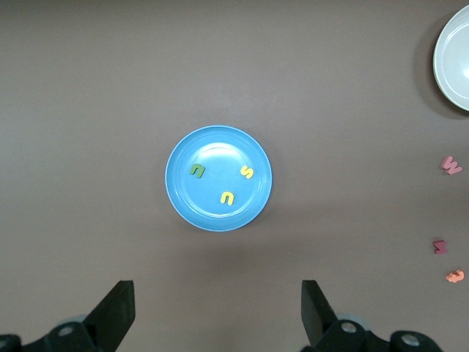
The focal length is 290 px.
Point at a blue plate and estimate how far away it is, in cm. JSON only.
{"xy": [218, 171], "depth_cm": 54.6}
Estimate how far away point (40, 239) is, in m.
0.57
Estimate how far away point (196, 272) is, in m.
0.57
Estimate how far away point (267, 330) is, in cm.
57.7
